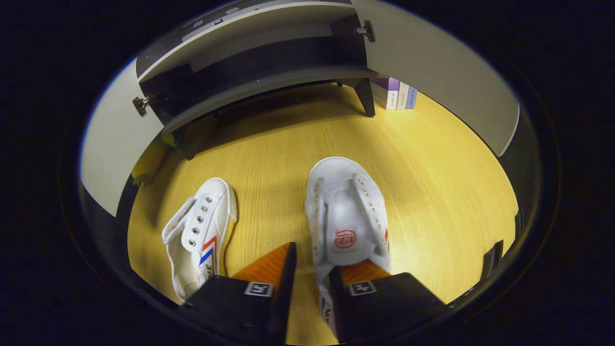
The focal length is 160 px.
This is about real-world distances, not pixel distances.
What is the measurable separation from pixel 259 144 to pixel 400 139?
0.903 ft

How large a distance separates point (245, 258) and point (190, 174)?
0.26 metres

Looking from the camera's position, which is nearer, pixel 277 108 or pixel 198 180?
pixel 198 180

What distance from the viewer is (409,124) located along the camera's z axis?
0.27m

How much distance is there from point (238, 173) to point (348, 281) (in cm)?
24.7

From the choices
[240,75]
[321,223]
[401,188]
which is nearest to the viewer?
[321,223]

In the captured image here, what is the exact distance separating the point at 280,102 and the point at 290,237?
41.6cm

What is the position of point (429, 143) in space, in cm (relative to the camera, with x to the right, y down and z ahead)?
(24.1, -7.5, 22.6)

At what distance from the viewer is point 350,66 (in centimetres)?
21.8

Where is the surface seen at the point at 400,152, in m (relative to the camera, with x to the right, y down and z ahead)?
(0.158, -0.048, 0.224)

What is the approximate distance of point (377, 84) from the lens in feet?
0.97

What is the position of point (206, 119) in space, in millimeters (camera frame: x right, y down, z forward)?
(-408, -262, 471)

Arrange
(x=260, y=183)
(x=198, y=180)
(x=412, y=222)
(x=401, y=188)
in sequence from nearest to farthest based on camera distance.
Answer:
1. (x=412, y=222)
2. (x=401, y=188)
3. (x=260, y=183)
4. (x=198, y=180)

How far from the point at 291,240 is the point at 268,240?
2.9 cm

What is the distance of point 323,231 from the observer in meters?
0.12

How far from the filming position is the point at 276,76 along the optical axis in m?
0.22

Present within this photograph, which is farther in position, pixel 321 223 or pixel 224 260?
pixel 224 260

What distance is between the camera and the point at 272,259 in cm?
10.8

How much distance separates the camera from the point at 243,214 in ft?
0.65

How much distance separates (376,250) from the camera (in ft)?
0.33

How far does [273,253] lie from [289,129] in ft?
0.87

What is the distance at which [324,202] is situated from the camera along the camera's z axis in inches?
5.31

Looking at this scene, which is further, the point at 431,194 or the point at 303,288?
the point at 431,194
